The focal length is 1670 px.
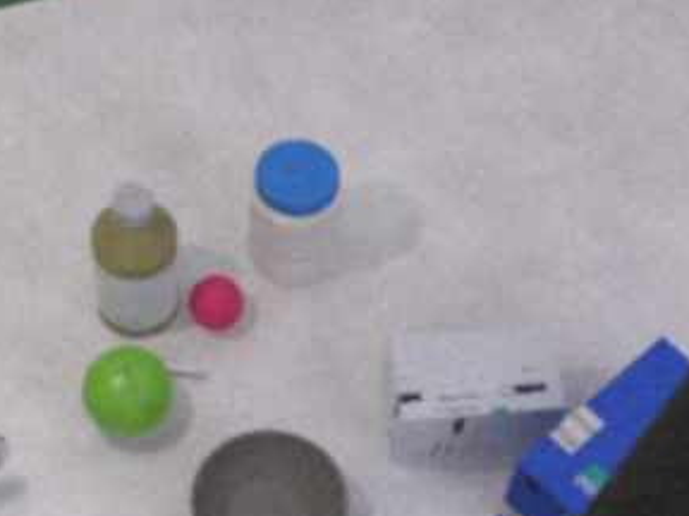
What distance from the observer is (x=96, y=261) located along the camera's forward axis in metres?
1.198

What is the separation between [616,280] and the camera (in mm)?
1326

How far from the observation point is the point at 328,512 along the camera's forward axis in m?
1.179

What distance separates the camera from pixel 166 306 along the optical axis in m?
1.242

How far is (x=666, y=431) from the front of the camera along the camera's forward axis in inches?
30.86

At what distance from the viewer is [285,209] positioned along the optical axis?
1214 millimetres

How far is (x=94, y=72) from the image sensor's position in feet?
4.590

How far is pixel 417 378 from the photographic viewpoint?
1180mm
